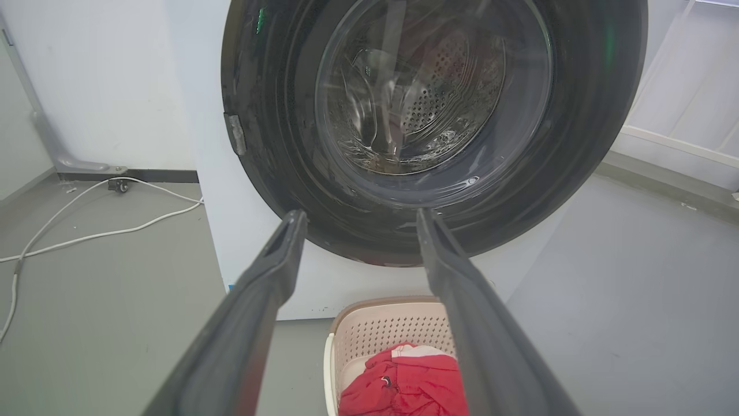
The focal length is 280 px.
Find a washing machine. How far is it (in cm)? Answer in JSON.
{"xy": [381, 108], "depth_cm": 41.5}
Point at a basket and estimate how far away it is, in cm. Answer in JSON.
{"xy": [381, 322], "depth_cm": 54.4}
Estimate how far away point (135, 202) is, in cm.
94.2
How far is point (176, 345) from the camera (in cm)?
56.3
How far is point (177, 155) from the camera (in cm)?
100.4
